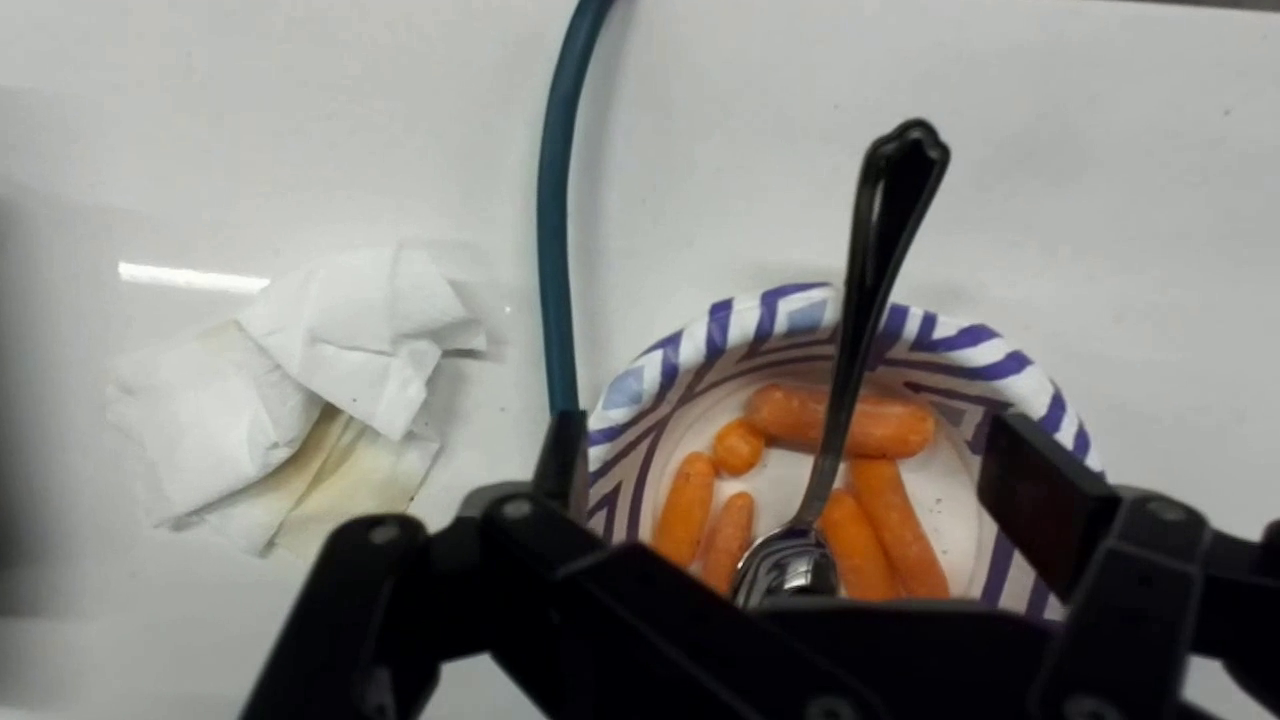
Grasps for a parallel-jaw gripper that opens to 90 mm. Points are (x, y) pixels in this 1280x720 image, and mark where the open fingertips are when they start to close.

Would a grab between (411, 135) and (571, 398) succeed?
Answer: No

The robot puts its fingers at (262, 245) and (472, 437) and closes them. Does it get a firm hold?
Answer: Yes

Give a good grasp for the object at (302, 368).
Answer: [[362, 213], [425, 460]]

